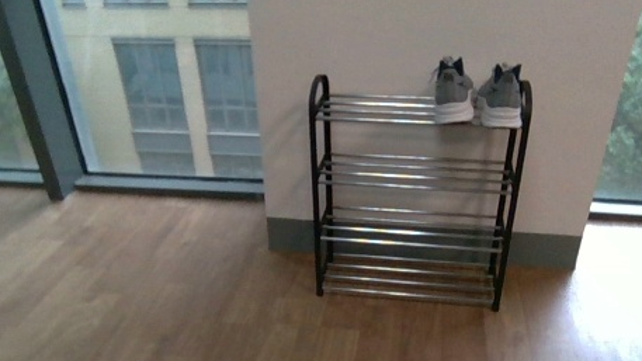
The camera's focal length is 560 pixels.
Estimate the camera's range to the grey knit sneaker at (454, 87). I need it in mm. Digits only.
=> 1204
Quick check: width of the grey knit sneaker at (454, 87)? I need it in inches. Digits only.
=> 3.1
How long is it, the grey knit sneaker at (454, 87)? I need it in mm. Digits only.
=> 134
